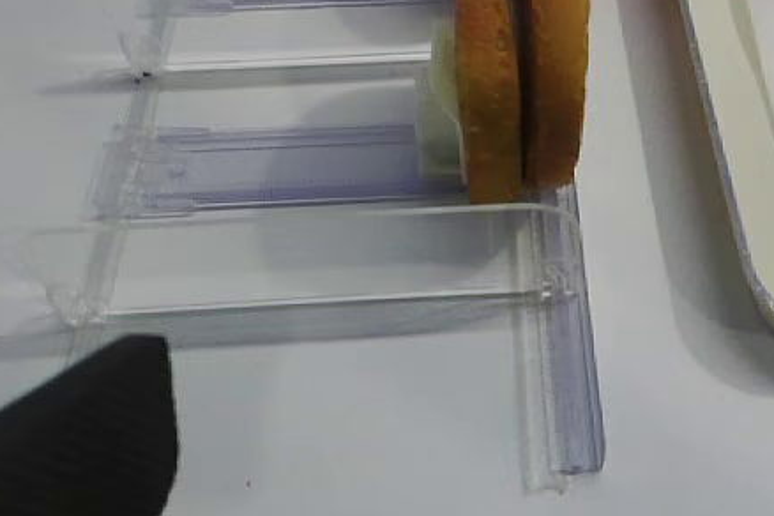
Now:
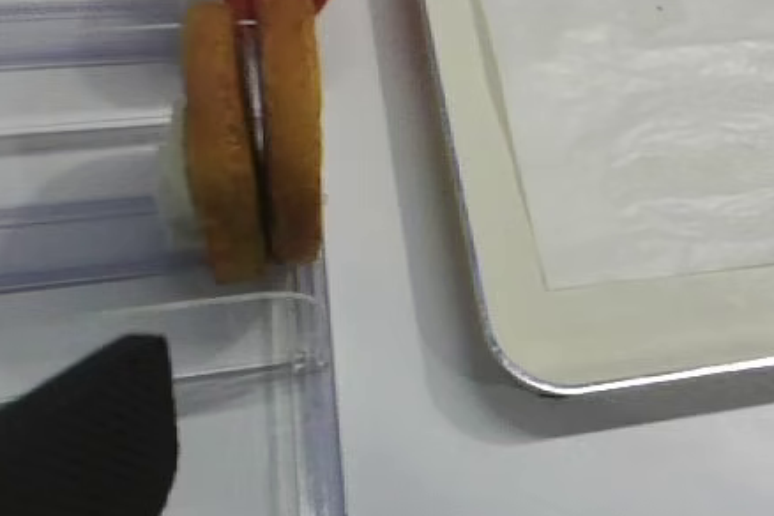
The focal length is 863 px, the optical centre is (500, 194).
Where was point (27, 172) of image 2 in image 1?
[291, 100]
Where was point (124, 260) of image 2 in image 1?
[377, 184]
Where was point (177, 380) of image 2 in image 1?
[427, 300]
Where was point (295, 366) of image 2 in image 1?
[543, 294]
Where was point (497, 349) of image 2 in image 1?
[761, 289]
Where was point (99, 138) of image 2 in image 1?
[355, 72]
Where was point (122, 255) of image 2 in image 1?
[376, 179]
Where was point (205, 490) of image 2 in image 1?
[455, 407]
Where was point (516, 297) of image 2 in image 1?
[773, 243]
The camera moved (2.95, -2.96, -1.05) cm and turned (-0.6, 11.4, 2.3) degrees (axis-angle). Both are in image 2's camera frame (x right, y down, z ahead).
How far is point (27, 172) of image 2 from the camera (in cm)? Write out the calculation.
Same point in image 1: (291, 100)
Lens distortion: small
Without the rotation = (291, 100) rotated by (0.6, -11.4, -2.3) degrees = (93, 96)
Shift in y = 96 - 172 = -76 px
Pixels from centre = 96 - 194 = -98 px
Depth = (focal length * move down - pixels from centre * move ahead) / shift = (863 * (-2.96) - (-98) * (-1.05)) / (-76) = (-2554.48 - 102.9) / (-76) = -2657.38 / (-76) = 35.0 cm
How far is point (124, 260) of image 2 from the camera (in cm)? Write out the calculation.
Same point in image 1: (377, 184)
Lens distortion: small
Without the rotation = (377, 184) rotated by (0.6, -11.4, -2.3) degrees = (194, 183)
Shift in y = 183 - 260 = -77 px
Pixels from centre = 183 - 194 = -11 px
Depth = (focal length * move down - pixels from centre * move ahead) / shift = (863 * (-2.96) - (-11) * (-1.05)) / (-77) = (-2554.48 - 11.55) / (-77) = -2566.03 / (-77) = 33.3 cm
